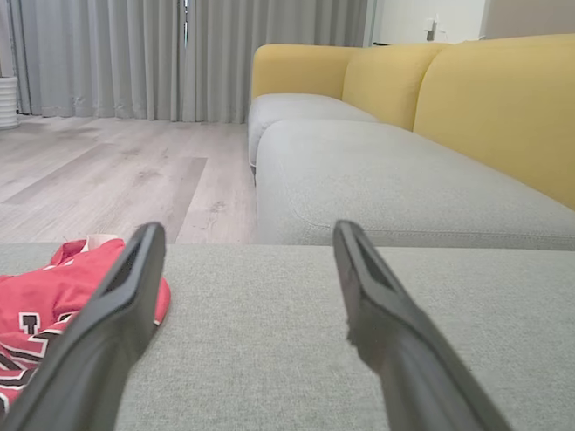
Checking the spot at <117, 51> against the spot at <392, 229>, the one with less depth is the spot at <392, 229>.
Checking the spot at <297, 49> against the spot at <384, 56>, the one with less depth is the spot at <384, 56>.
Checking the spot at <197, 64> against the spot at <460, 98>, the one with less depth is the spot at <460, 98>.
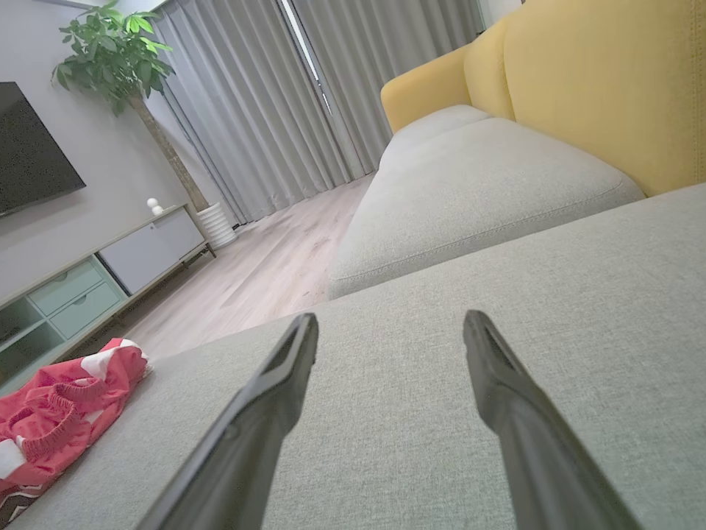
Checking the spot at <114, 24> against the spot at <334, 116>, the one with less depth is the spot at <114, 24>.
Checking the spot at <72, 48> against the spot at <427, 152>, the one with less depth is the spot at <427, 152>.
Checking the spot at <33, 263> against the spot at <288, 91>, the one with less depth is the spot at <33, 263>.
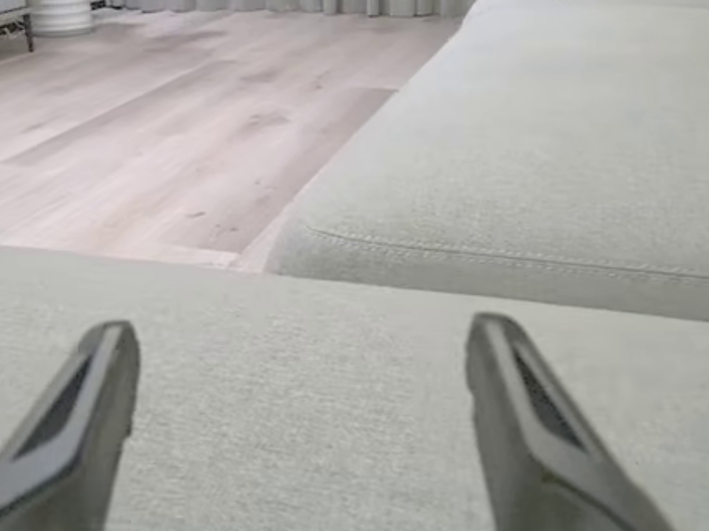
Checking the spot at <618, 37> against the spot at <170, 281>, the one with less depth is the spot at <170, 281>.
Checking the spot at <160, 78> against the spot at <382, 513>, the one with less depth is the spot at <382, 513>.
Checking the spot at <7, 369> against the spot at <65, 24>, the one with less depth is the spot at <7, 369>.
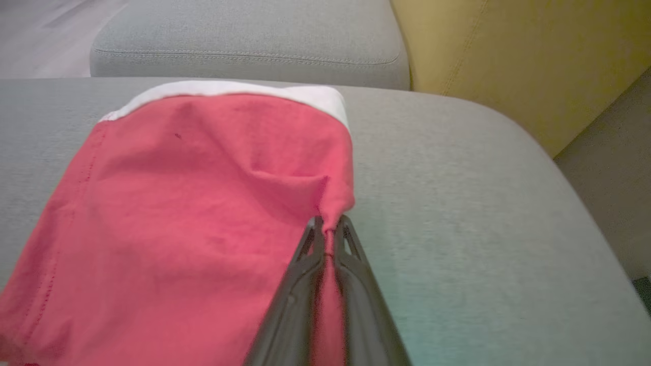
Checking the spot at <525, 238> against the spot at <405, 303>, the one with less depth is the spot at <405, 303>.
Checking the spot at <334, 156> against the spot at <427, 112>, the one with less depth is the spot at <334, 156>.
Checking the spot at <441, 45> against the spot at <160, 107>, the one with less depth is the spot at <160, 107>.
